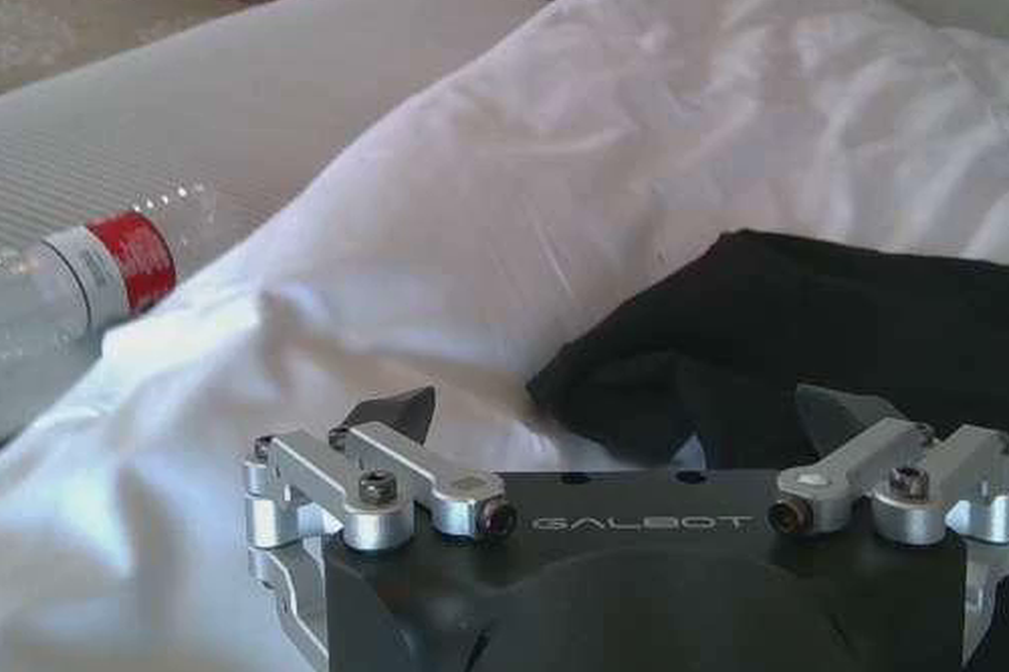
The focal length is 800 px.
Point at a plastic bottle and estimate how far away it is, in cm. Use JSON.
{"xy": [27, 301], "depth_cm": 45.5}
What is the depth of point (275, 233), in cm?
32.0
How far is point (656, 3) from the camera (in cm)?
89.0
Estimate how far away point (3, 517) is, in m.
0.19
